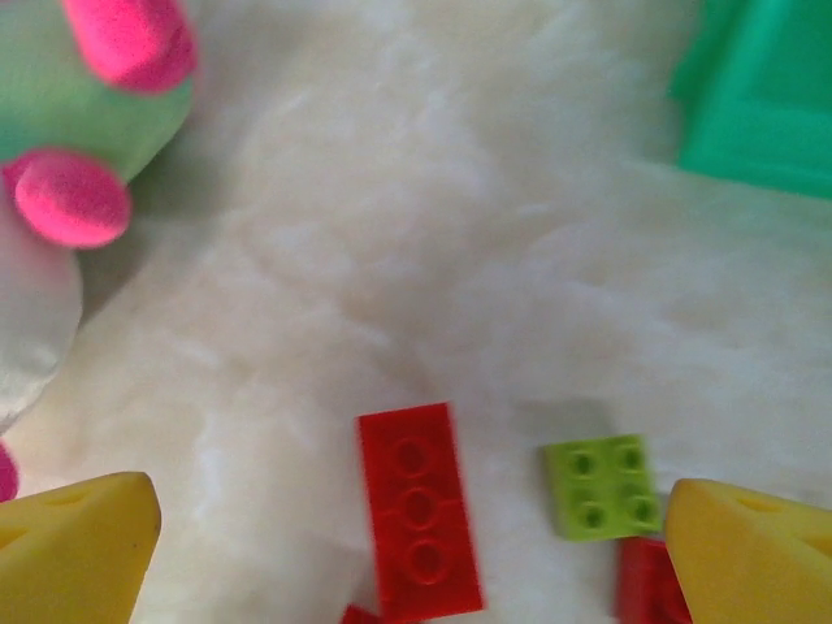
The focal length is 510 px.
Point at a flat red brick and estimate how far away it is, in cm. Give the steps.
Location: (419, 507)
Endpoints: (370, 522), (465, 505)
Size in the image = √((465 − 370)² + (522 − 505)²) = 97 px
True size ≈ 3.1 cm
Depth = focal length × true size / size in the image = 510 × 3.1 / 97 = 16.3 cm
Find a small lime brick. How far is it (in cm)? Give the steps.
Location: (598, 486)
Endpoints: (594, 439), (608, 538)
Size in the image = √((608 − 594)² + (538 − 439)²) = 100 px
True size ≈ 3.1 cm
Depth = focal length × true size / size in the image = 510 × 3.1 / 100 = 15.8 cm
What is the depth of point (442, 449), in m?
0.170
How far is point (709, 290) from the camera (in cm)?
20.5
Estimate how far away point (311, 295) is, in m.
0.206
